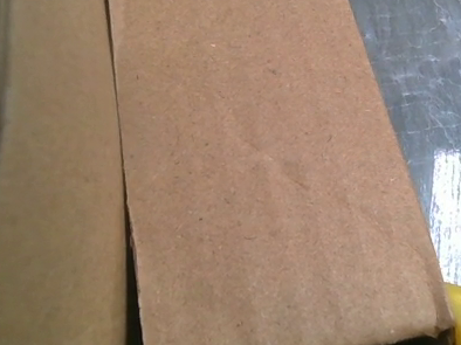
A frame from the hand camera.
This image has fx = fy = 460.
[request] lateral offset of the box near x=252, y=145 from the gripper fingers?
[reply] 0.6cm left, more or less.
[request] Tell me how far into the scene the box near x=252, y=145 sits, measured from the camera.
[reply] Looks like 8.1cm.
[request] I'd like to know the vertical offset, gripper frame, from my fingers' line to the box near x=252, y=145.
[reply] Should be 3.5cm up.
